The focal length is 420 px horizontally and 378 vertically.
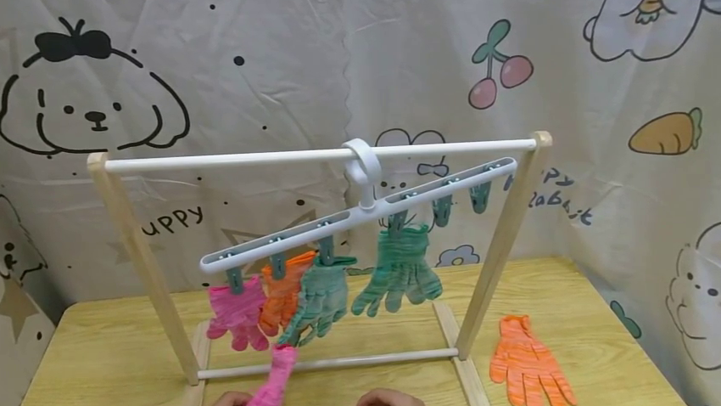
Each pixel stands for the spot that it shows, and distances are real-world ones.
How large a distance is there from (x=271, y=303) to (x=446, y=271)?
43.4 cm

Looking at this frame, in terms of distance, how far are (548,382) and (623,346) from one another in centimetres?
17.1

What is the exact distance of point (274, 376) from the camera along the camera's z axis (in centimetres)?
48.7

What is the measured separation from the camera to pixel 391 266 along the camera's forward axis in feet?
1.841

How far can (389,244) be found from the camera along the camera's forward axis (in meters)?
0.535

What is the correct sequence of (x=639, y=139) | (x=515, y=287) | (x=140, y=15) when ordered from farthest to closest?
(x=515, y=287) → (x=639, y=139) → (x=140, y=15)

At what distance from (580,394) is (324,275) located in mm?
474

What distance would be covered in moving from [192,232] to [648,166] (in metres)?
0.753

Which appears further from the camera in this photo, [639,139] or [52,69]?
[639,139]

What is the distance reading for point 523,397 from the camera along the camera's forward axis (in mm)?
667

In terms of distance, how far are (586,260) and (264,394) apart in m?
0.689

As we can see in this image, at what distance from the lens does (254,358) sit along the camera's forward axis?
2.268ft

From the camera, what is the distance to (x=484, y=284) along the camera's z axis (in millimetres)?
585

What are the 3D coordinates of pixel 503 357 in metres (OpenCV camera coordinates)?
(0.235, 0.282, 0.713)

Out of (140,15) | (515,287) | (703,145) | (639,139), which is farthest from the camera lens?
(515,287)

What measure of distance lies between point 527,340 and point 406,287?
28.7cm

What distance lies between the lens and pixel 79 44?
48.8 centimetres

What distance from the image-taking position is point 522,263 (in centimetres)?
92.0

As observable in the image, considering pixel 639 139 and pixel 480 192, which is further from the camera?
pixel 639 139

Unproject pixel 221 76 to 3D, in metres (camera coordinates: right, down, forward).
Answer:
(-0.182, -0.184, 0.543)

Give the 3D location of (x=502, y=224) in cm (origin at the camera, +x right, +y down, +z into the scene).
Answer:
(17.2, 2.9, 52.1)

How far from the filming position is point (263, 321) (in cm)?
55.9

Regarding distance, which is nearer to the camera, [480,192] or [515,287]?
[480,192]
